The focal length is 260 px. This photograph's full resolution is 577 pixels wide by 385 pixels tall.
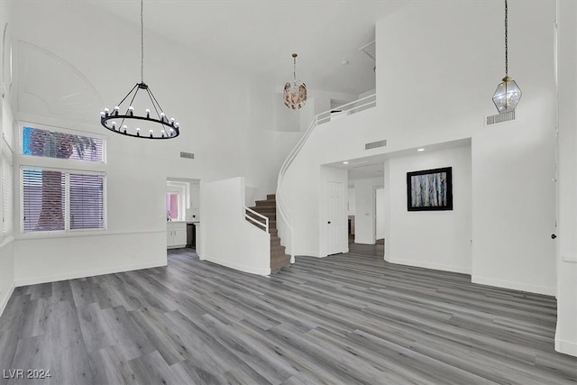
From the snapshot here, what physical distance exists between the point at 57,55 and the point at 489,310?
9585 millimetres

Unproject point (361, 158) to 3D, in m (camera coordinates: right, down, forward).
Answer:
(1.98, -0.93, 7.12)

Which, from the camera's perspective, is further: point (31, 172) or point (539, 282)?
point (31, 172)

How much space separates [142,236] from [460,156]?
8122 mm

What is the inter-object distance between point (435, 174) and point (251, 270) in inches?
200

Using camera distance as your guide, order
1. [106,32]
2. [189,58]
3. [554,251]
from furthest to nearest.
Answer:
[189,58]
[106,32]
[554,251]

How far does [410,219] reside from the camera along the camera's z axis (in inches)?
270

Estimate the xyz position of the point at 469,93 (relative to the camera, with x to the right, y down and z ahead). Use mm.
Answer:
(3621, -1987, 5234)

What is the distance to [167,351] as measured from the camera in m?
2.78

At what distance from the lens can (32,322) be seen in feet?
11.7

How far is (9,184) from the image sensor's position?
4902 millimetres

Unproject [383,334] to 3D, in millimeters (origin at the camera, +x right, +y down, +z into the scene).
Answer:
(1124, 1683, 3088)

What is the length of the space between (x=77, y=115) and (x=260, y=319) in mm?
6241

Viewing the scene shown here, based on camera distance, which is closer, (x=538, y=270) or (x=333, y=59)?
(x=538, y=270)

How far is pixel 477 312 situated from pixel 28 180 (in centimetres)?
855

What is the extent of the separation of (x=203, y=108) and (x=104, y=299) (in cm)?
587

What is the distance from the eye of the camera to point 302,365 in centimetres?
251

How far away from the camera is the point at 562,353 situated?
8.80 ft

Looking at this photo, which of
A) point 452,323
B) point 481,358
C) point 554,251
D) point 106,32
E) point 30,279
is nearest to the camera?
point 481,358

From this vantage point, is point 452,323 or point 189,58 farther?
point 189,58

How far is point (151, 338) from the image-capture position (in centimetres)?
306

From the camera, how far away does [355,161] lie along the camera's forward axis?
7668 millimetres

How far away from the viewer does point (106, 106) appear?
6480 millimetres
